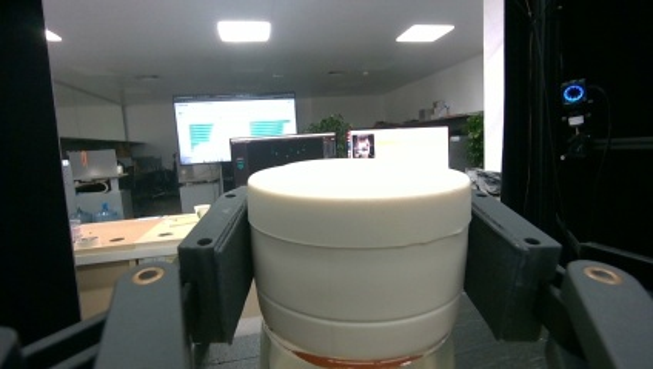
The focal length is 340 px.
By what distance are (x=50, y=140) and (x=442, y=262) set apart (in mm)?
1301

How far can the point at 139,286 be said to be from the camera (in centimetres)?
6.3

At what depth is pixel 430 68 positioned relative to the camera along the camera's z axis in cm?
505.8

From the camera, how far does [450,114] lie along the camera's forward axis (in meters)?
4.91

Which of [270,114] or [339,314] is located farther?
[270,114]

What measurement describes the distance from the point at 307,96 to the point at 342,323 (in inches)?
234.22

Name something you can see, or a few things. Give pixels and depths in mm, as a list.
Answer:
- lid [359, 239]: 67 mm

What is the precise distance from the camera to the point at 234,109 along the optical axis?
13.333 ft

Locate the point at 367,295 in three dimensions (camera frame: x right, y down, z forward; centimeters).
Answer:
(0.9, 2.3, 6.9)

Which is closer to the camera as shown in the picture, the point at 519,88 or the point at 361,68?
the point at 519,88

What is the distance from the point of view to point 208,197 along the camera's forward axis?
13.308 ft

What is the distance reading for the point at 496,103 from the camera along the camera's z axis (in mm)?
2033

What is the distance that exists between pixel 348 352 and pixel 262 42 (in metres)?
4.24

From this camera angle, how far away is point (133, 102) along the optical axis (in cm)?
521.3

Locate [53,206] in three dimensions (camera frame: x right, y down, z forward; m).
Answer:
(-0.840, 0.067, 1.023)

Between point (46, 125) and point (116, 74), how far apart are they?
395.8 centimetres

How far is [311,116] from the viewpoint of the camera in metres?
5.86

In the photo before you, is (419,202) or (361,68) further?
(361,68)
